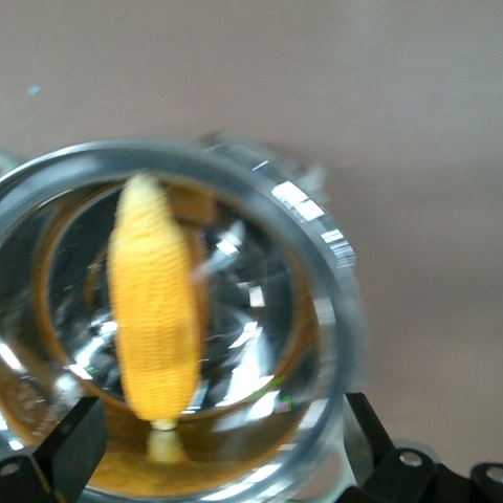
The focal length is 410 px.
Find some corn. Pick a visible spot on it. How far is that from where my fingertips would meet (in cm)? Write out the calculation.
Where the fingertips would meet: at (226, 400), depth ≈ 16.4 cm
Corn: at (157, 313), depth ≈ 24.1 cm
Forward = object depth − fingertip depth = 24.1 − 16.4 = 7.7 cm
Right of the fingertips ≈ -4.6 cm
Down from the fingertips ≈ -2.4 cm
Total distance = √(forward² + right² + down²) = √(7.7² + (-4.6)² + (-2.4)²) = 9.3 cm
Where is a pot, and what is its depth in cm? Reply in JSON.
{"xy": [334, 284], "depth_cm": 22.2}
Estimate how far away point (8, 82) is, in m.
0.30
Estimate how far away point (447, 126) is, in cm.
30.9
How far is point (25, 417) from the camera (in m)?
0.25
